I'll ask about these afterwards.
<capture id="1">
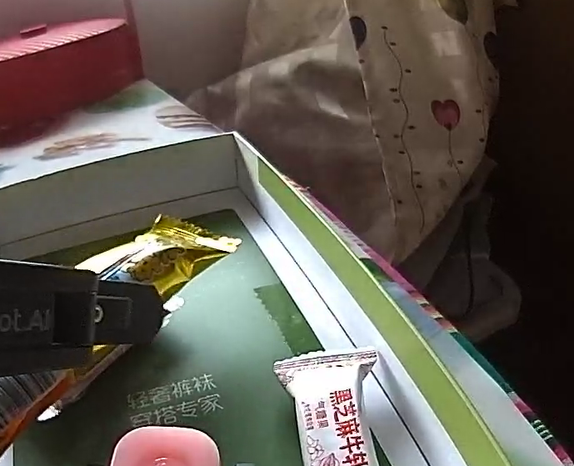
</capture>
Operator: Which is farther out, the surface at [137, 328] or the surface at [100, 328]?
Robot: The surface at [137, 328].
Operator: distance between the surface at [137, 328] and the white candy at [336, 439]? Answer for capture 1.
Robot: 2.6 in.
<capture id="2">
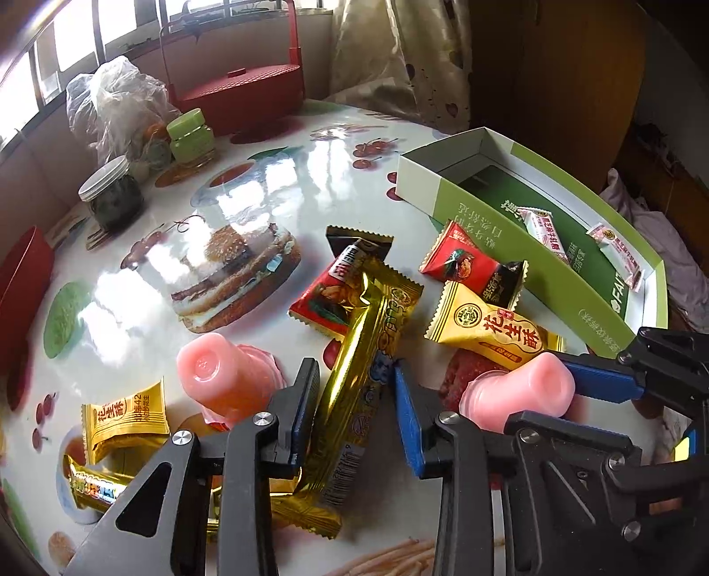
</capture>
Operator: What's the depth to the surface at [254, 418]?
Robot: 3.0 in.
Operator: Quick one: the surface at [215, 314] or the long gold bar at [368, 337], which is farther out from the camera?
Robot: The surface at [215, 314].
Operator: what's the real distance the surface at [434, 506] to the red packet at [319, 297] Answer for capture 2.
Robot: 4.5 in.
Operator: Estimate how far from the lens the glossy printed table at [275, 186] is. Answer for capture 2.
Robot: 8.5 in.
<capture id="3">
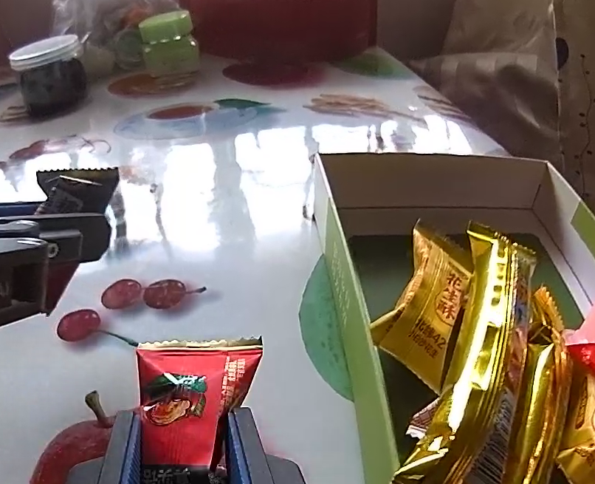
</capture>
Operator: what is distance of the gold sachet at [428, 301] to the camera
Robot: 6.7 in.
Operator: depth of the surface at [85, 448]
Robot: 5.5 in.
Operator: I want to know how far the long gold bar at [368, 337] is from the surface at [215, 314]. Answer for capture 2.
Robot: 3.7 in.
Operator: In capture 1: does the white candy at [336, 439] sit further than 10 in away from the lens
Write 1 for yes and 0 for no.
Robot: 0
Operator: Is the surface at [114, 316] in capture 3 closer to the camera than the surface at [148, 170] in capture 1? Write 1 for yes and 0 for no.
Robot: 1
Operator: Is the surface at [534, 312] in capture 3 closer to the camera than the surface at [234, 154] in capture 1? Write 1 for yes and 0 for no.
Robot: 1
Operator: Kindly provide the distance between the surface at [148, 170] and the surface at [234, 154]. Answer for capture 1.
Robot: 1.9 in.
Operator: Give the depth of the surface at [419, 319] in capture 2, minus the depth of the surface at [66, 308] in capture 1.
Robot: 2.6 in.
